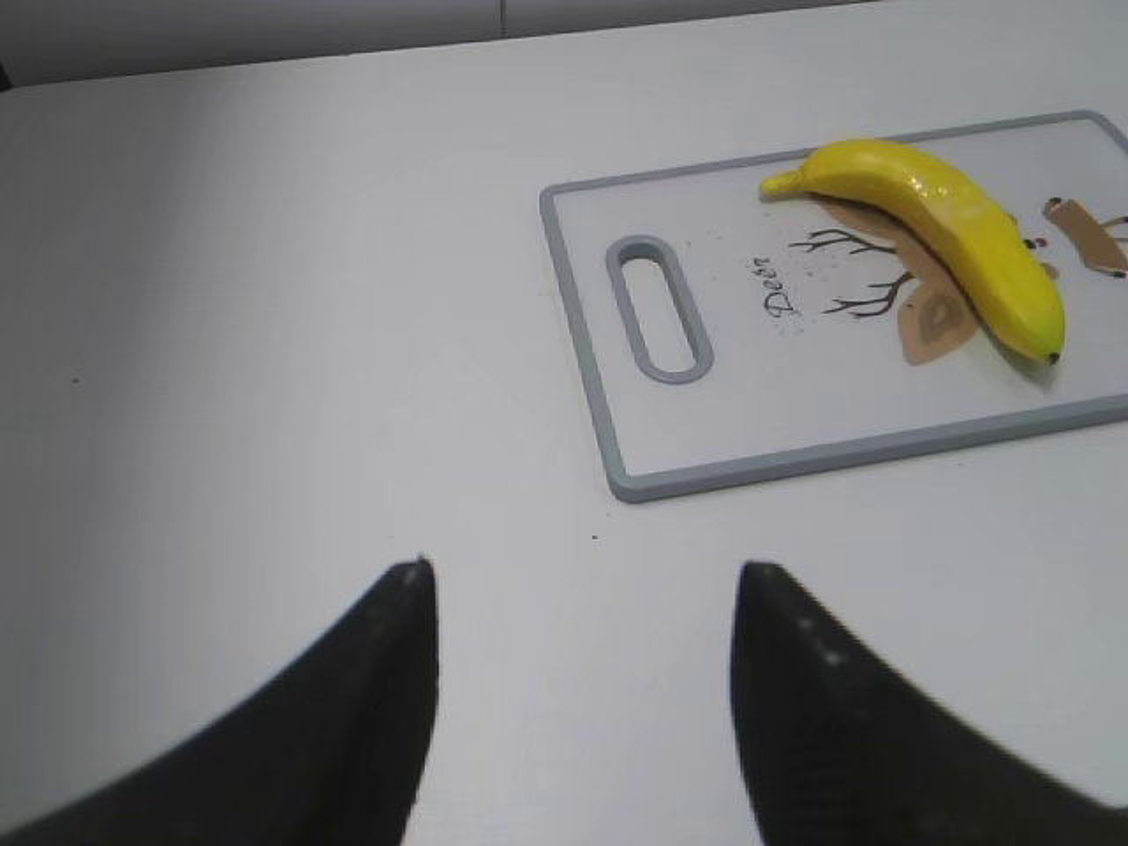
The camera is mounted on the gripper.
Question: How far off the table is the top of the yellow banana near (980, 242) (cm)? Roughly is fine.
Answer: Its top is 4 centimeters up.

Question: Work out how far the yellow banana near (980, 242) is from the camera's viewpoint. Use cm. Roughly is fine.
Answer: It's about 44 centimeters away.

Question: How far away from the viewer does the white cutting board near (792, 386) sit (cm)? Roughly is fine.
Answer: The depth is 42 centimeters.

